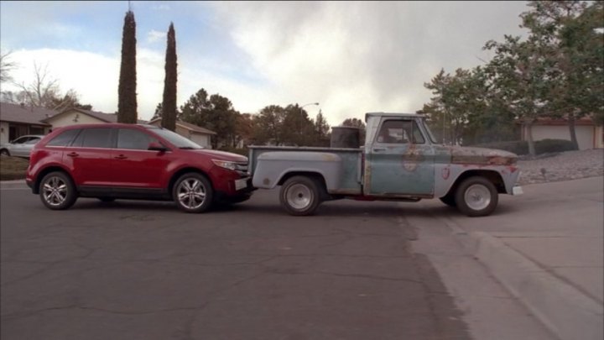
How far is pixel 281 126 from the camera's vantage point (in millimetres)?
40938

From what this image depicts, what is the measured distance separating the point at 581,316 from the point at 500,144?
2593 centimetres

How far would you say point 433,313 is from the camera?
5273 millimetres

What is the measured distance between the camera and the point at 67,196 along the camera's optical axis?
37.5 feet

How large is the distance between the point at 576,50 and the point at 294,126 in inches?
869

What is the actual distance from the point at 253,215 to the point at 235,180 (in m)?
0.76

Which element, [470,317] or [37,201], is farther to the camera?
[37,201]

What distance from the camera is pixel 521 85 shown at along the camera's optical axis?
2123 cm

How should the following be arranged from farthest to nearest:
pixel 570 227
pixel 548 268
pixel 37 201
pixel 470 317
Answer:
1. pixel 37 201
2. pixel 570 227
3. pixel 548 268
4. pixel 470 317

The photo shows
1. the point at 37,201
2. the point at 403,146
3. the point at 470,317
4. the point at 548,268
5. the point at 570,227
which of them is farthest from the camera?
the point at 37,201

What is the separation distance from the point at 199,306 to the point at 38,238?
444 centimetres

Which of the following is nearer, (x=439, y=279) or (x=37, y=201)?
(x=439, y=279)

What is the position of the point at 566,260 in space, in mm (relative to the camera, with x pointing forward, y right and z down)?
(6781, 3154, 1080)

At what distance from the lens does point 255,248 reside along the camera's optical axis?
318 inches

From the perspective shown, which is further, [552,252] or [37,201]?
[37,201]

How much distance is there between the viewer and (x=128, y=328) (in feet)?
16.3

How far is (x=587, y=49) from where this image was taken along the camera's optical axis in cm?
2027

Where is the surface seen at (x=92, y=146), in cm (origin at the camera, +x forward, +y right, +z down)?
(1152, -424, -48)

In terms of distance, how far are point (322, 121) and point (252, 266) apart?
4271cm

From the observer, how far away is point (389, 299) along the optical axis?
18.7 ft

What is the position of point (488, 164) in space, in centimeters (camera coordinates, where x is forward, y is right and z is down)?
(1066, 350, -9)

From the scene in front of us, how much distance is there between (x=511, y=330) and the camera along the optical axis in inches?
193

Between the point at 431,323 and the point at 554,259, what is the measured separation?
2626 millimetres
